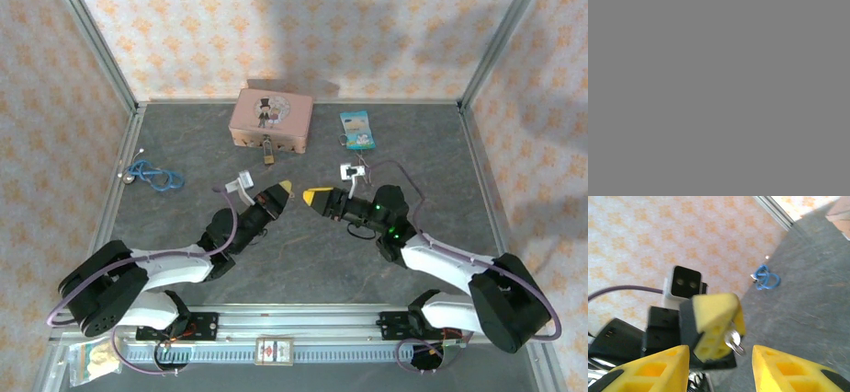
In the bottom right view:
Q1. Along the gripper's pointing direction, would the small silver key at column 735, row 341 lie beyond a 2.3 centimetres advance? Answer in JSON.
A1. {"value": true}

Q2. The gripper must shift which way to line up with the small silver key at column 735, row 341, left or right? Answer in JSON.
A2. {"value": "right"}

